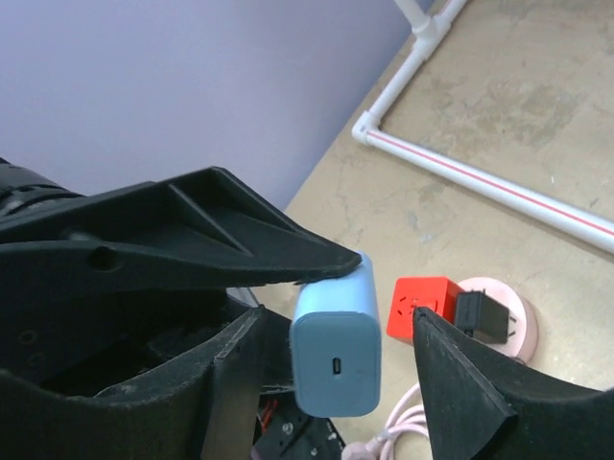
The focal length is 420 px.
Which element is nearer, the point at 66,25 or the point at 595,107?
the point at 595,107

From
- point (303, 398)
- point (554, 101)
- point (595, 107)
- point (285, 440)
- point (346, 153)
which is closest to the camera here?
point (303, 398)

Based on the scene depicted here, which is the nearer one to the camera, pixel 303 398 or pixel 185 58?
pixel 303 398

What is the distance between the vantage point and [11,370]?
147mm

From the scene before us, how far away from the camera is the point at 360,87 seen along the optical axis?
0.79 metres

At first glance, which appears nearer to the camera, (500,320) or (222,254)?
(222,254)

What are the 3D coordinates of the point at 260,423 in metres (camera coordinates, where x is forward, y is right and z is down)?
(0.573, -0.063, 0.265)

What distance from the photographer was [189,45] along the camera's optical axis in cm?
64.9

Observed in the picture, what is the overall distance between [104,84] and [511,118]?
0.57 meters

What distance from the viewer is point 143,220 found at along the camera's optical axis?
0.529 ft

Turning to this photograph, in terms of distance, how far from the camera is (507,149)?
484 millimetres

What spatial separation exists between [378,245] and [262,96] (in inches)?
13.35

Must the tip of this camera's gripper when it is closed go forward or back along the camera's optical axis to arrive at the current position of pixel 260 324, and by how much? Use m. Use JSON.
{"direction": "back", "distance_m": 0.026}

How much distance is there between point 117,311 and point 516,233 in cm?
39.7

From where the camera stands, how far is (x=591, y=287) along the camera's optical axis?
13.86 inches

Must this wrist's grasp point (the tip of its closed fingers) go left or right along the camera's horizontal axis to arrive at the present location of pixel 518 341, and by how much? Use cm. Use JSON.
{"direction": "right", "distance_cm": 17.6}

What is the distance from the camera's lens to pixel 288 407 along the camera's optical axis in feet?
1.80

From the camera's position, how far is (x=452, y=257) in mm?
476

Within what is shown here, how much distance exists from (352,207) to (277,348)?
49.3 centimetres

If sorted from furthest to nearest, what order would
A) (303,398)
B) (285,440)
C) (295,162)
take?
(295,162) > (285,440) > (303,398)

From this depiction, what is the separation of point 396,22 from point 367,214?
39.7 centimetres

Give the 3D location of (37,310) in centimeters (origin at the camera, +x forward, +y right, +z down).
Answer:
(14.8, -9.0, 2.7)

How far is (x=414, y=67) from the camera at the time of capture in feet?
2.20

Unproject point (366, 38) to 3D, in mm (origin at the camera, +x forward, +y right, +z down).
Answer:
(752, 110, -348)

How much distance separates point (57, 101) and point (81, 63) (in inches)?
2.45

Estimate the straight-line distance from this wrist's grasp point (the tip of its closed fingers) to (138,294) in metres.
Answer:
0.09

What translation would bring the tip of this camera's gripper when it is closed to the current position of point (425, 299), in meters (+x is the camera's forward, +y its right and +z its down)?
(0.226, 0.097, 0.036)
